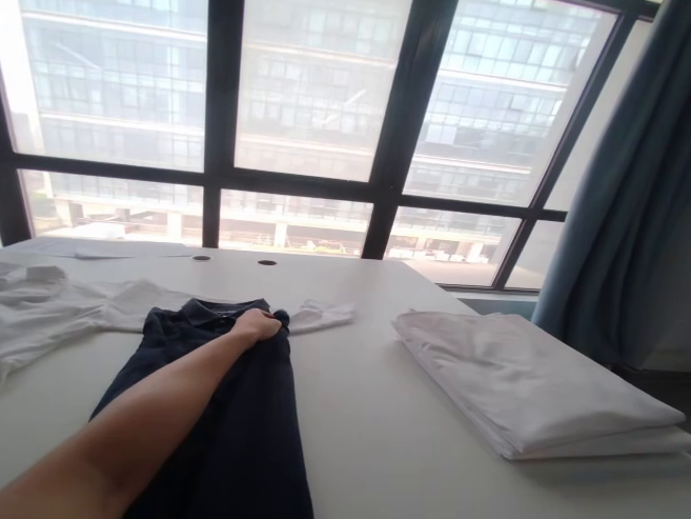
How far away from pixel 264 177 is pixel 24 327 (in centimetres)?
126.2

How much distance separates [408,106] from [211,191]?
993 millimetres

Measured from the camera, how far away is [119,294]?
0.626m

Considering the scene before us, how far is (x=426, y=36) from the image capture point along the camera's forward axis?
147.2 centimetres

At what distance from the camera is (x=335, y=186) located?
1.590 m

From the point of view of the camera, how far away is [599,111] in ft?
6.053

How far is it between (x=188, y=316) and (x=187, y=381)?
11.99 inches

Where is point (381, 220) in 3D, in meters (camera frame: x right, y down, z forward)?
(0.165, -0.246, 1.645)

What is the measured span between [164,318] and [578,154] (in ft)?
7.203

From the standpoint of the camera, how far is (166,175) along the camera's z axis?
4.663 feet

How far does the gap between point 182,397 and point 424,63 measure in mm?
1798

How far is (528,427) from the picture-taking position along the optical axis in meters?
0.387

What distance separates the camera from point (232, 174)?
1.503 meters

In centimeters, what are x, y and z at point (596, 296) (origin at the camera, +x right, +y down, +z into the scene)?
(131.9, 26.7, 189.7)

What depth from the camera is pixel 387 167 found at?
156.4 centimetres

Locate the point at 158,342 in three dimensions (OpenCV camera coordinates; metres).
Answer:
(-0.272, 0.159, 0.460)

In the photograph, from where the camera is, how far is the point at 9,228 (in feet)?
4.303
